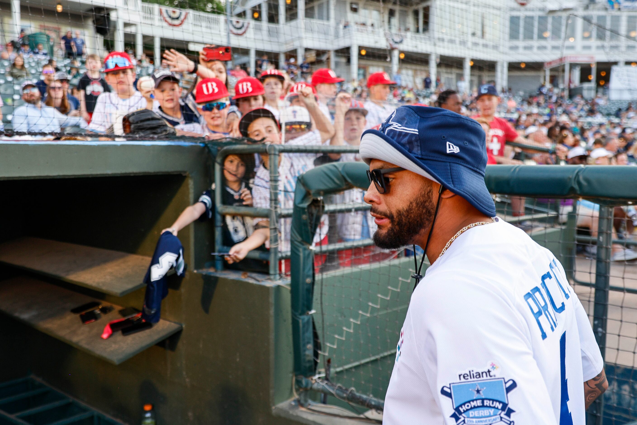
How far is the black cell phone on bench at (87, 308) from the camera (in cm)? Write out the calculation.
Edges: (70, 311), (100, 302)
Physical span ≈ 29.5 cm
Span in the image = √((100 - 70)² + (311 - 302)²) = 31 px
Focal length ≈ 490 px
Distance from the camera = focal length × physical span / span in the image = 490 × 29.5 / 31 = 466.3 cm
